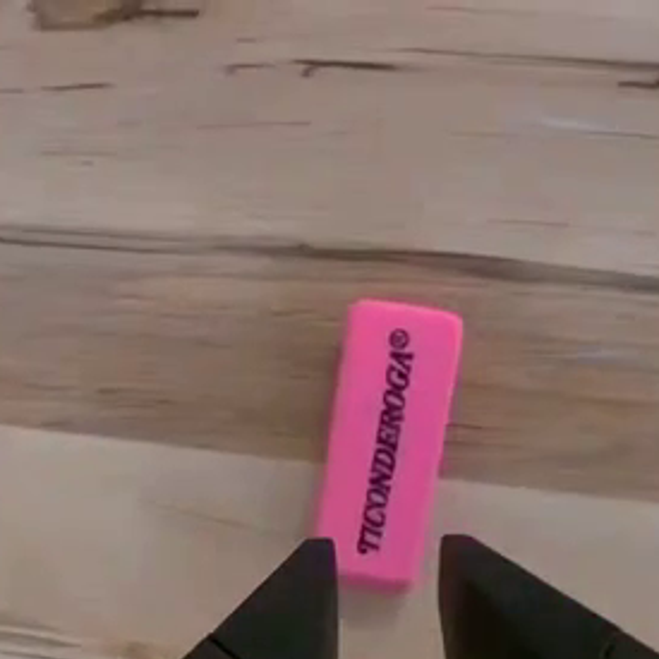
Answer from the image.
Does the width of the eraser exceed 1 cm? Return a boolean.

true

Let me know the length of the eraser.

About 5.4 cm.

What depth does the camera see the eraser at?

Its depth is about 14.7 cm.

